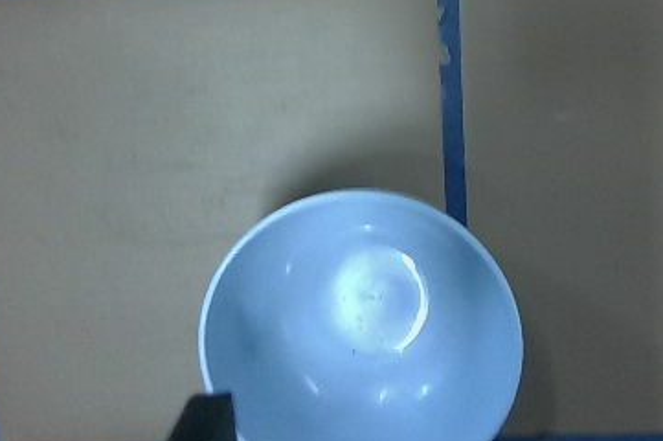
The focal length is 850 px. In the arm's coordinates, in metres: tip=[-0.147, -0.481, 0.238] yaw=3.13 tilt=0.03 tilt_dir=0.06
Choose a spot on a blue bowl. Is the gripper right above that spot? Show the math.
Blue bowl: pixel (359, 327)
Where the gripper would land: (469, 164)
Error right in the picture ≈ -0.055 m
Error up in the picture ≈ -0.081 m
Picture right, in the arm's axes = (cos(yaw), sin(yaw)) = (cos(3.13), sin(3.13)) = (-1.000, 0.012)
Picture up, in the arm's axes = (-sin(yaw), cos(yaw)) = (-0.012, -1.000)
Move = error right × picture right + error up × picture up = -0.055 × (-1.000, 0.012) + (-0.081) × (-0.012, -1.000) = (0.056, 0.080) m
Target = tip + move = (-0.147, -0.481) + (0.056, 0.080) = (-0.091, -0.401) m
Length of the move = √(0.056² + 0.080²) = 0.098 m
Lined up (within 0.02 m)? 0.098 ≥ 0.02, so no
